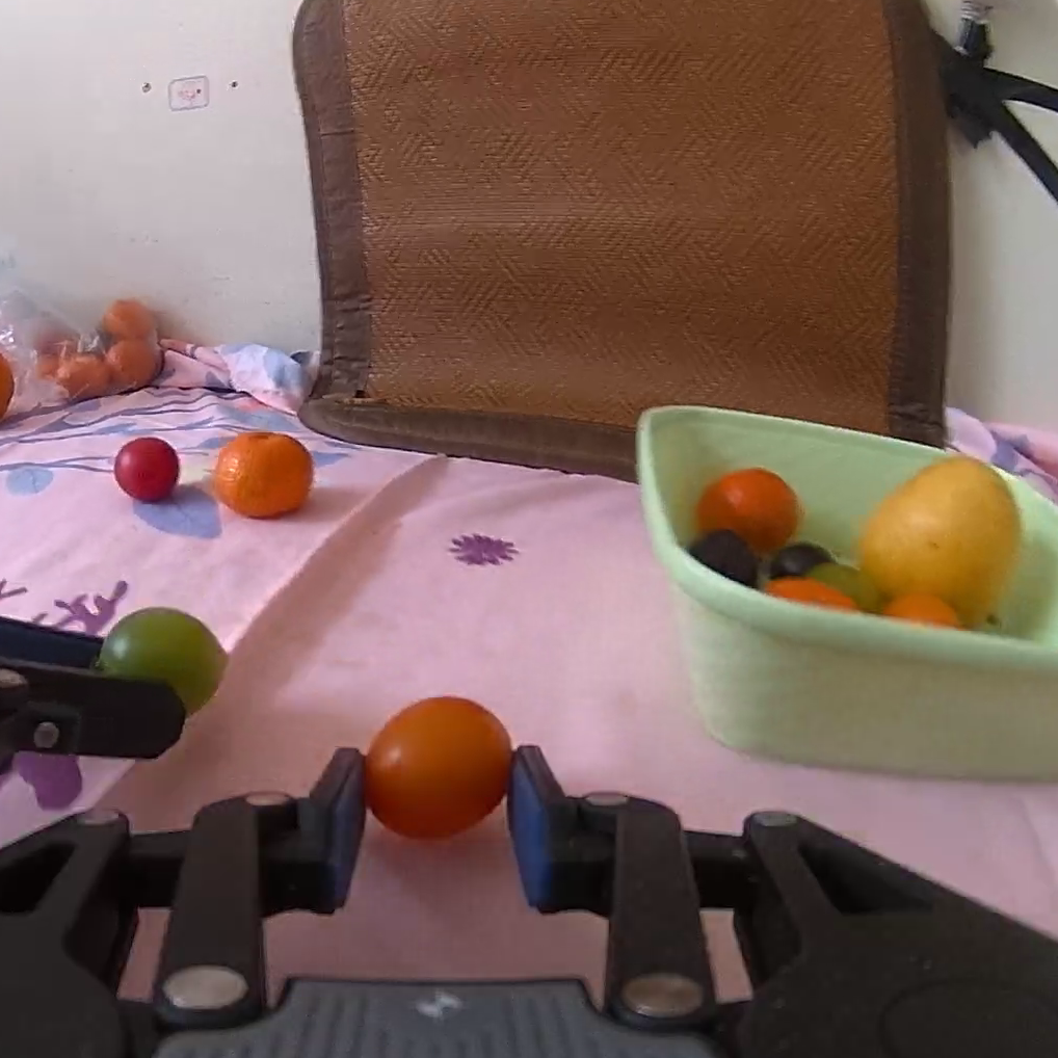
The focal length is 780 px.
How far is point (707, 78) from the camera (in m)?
0.345
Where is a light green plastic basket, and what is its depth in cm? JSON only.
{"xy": [789, 683], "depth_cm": 16.8}
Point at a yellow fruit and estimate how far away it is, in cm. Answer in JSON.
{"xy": [945, 537], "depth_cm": 20.8}
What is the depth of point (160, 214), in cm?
50.9
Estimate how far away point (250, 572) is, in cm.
27.4
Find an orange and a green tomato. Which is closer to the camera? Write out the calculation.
Orange: pixel (263, 471), depth ≈ 30.5 cm
Green tomato: pixel (153, 644), depth ≈ 17.9 cm
Compare the depths: 17.9 < 30.5
Closer: green tomato
